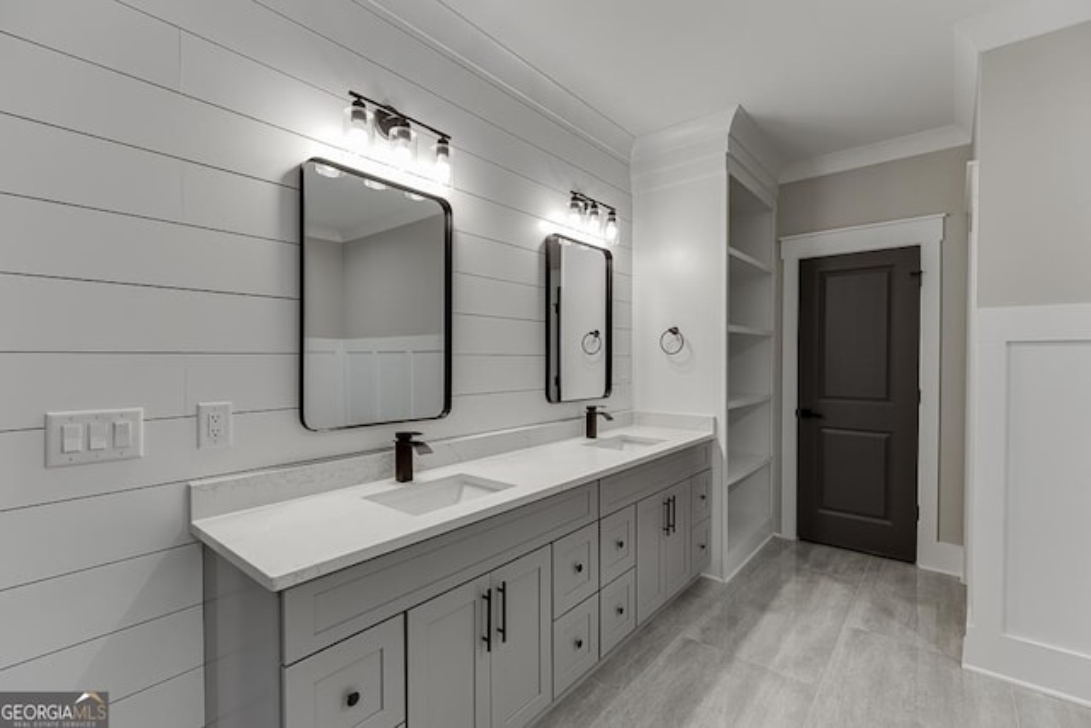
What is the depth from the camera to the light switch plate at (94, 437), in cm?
123.9
